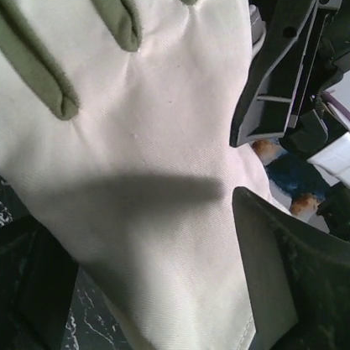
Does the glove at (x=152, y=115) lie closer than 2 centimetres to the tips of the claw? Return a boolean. false
